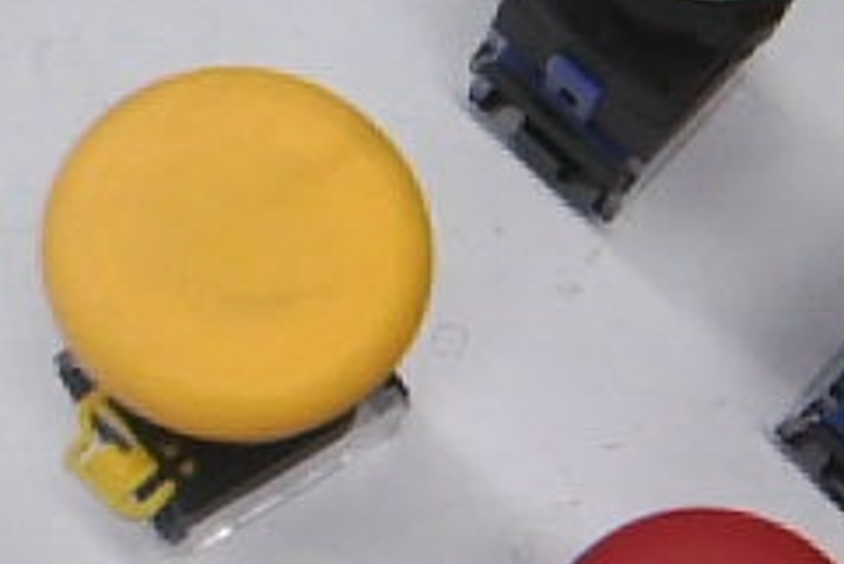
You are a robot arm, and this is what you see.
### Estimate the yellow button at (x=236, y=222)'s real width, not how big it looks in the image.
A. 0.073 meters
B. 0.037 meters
B

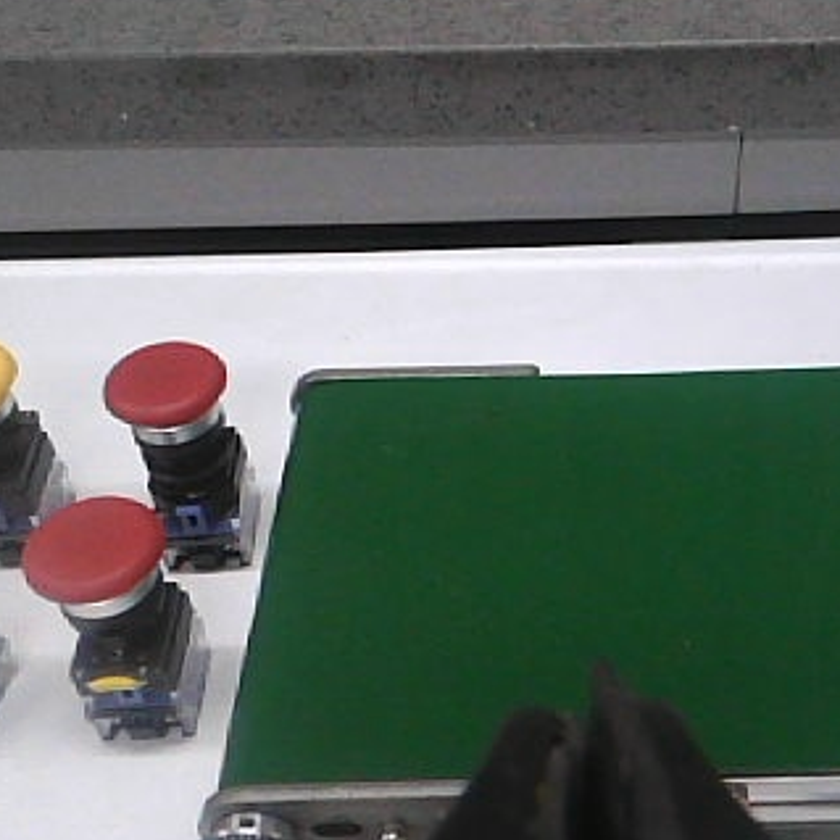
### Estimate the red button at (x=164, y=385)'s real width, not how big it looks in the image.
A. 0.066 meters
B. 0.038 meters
B

